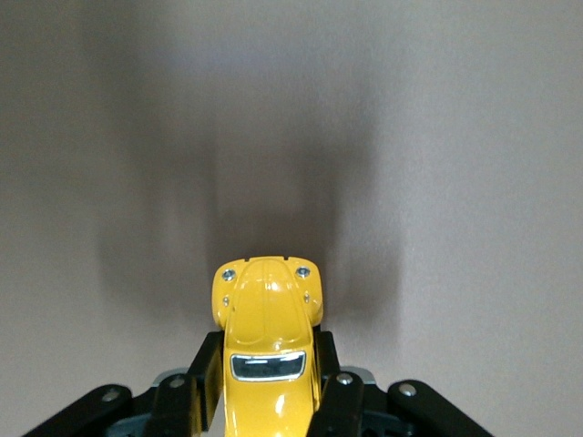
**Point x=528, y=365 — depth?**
about 166 mm

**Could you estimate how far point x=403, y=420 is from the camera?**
about 101 mm

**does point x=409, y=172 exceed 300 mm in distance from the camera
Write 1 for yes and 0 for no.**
0

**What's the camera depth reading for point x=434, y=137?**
about 153 mm

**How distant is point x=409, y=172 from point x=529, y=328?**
about 93 mm

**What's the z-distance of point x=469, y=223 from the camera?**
about 158 mm

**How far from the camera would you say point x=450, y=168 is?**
about 155 mm

